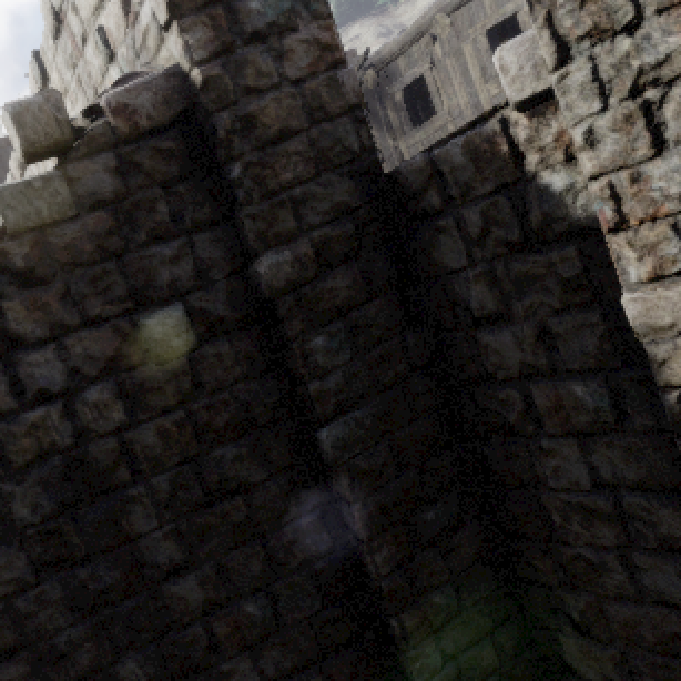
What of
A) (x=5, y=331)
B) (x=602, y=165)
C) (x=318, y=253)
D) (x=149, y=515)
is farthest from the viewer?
(x=318, y=253)

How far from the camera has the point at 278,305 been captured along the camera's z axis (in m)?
5.64

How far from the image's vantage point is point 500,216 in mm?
5462

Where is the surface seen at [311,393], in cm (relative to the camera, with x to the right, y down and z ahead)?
(-27, 45, 573)

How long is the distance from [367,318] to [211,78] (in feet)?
7.17

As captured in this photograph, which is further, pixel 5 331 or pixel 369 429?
pixel 369 429

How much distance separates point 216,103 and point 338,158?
107 cm

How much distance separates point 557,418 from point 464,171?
6.47ft

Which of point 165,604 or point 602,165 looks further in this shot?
point 165,604

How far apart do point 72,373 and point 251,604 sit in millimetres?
2388

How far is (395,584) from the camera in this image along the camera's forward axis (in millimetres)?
5968

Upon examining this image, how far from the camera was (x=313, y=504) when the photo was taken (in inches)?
234

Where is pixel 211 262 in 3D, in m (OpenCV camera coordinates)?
(-1.06, -0.60, 5.67)

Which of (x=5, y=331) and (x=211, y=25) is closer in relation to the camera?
(x=5, y=331)

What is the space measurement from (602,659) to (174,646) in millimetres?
3630

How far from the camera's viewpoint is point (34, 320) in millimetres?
4987

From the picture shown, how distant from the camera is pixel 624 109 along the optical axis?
4300 mm

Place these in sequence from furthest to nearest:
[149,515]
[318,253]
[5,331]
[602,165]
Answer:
[318,253] → [149,515] → [5,331] → [602,165]

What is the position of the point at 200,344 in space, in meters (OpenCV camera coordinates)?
(-1.13, 0.05, 5.53)

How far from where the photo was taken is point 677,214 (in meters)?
4.29

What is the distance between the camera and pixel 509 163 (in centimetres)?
529

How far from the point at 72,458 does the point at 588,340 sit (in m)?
3.82

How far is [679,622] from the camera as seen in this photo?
557 cm
